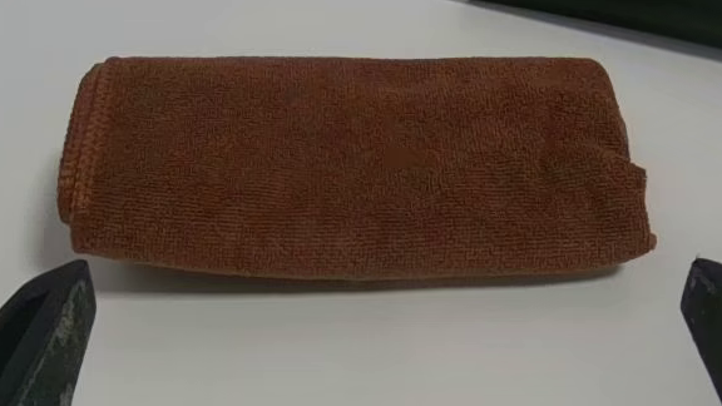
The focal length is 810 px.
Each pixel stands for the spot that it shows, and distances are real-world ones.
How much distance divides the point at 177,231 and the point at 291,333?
4.7 centimetres

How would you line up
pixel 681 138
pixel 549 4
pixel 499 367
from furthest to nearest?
pixel 549 4 > pixel 681 138 > pixel 499 367

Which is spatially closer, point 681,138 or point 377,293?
point 377,293

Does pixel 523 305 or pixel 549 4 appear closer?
pixel 523 305

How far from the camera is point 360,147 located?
0.246m

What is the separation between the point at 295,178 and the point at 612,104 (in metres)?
0.107

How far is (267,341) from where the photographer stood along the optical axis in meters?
0.241

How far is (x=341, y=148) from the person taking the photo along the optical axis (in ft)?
0.806

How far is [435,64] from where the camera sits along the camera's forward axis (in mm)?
275

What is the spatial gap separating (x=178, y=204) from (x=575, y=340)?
123 mm

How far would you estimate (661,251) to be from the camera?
10.74 inches

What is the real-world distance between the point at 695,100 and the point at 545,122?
0.114 meters

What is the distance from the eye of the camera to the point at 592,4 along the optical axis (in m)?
0.378

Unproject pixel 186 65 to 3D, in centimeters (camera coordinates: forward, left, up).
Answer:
(26.2, 5.6, 4.3)

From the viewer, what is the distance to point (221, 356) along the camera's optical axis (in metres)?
0.237

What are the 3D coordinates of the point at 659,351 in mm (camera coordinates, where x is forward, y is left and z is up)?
(239, -88, -44)

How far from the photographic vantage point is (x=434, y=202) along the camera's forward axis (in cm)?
24.2

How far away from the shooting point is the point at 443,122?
25.4 centimetres

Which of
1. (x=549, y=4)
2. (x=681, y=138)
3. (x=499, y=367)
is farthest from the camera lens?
(x=549, y=4)

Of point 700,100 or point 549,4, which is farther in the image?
point 549,4

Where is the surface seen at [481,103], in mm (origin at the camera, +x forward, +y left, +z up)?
(260, -37, 30)

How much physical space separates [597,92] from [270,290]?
12.3cm
